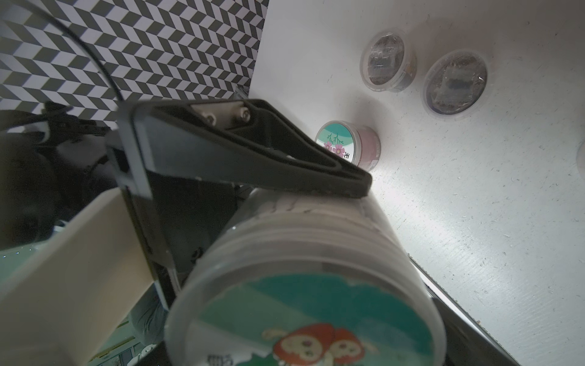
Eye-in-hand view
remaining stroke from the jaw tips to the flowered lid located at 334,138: 24.4 cm.
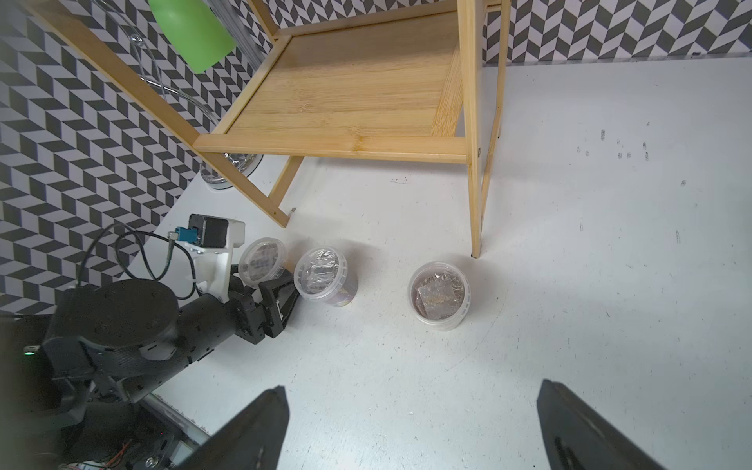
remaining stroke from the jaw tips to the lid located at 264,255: 25.3 cm.
